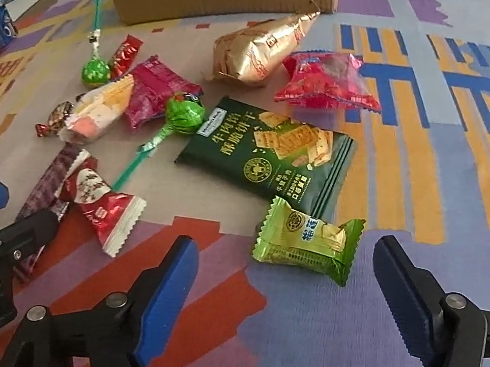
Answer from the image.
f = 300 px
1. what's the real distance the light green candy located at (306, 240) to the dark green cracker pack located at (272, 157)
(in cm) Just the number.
4.9
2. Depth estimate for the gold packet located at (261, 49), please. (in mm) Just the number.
167
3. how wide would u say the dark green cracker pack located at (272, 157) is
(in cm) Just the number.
4.5
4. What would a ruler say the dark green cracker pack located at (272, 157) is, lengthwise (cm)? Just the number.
8.3
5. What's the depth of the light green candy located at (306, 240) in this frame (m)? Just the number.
0.124
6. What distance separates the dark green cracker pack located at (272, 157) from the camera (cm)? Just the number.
15.5
